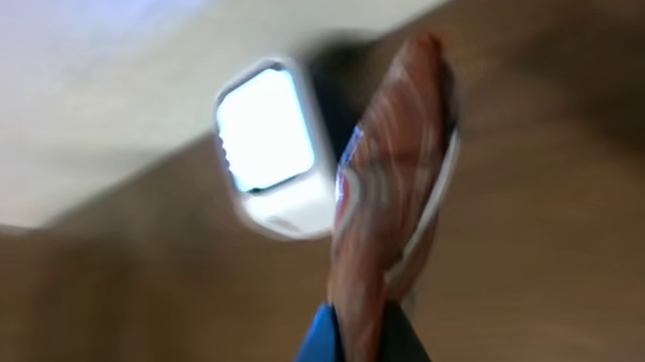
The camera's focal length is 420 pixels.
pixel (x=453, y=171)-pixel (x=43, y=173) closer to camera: pixel (x=453, y=171)
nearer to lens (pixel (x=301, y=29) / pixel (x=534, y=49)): pixel (x=534, y=49)
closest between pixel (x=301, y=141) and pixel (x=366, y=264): pixel (x=366, y=264)
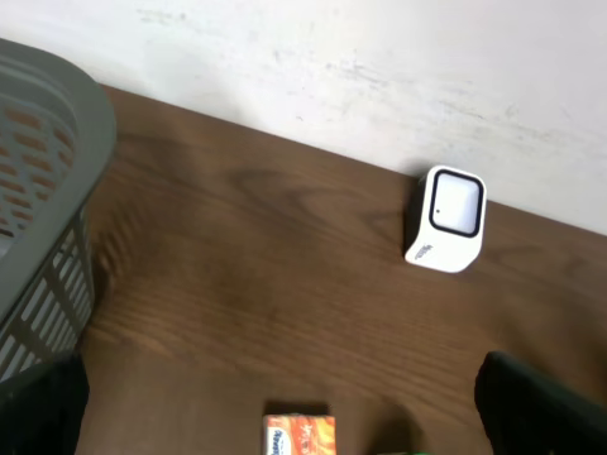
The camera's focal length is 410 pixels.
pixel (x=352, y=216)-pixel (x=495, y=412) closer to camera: pixel (x=495, y=412)
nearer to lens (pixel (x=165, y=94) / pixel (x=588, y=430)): pixel (x=588, y=430)
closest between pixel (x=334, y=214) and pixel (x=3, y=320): pixel (x=3, y=320)
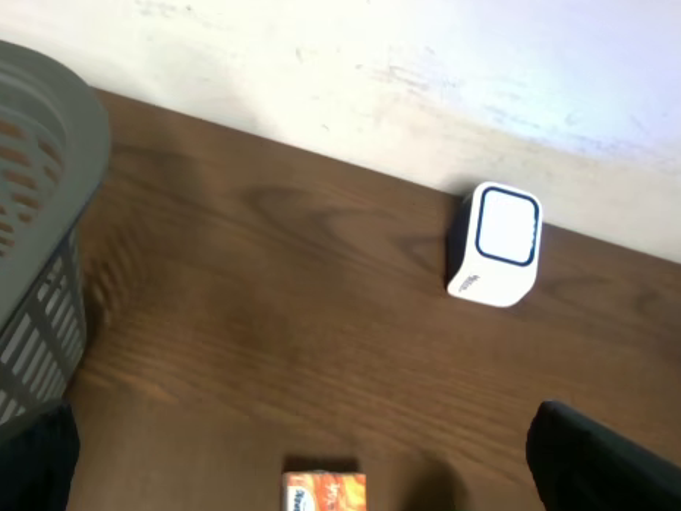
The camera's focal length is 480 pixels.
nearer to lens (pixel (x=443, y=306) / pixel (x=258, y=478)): pixel (x=258, y=478)
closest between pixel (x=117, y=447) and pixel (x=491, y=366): pixel (x=117, y=447)
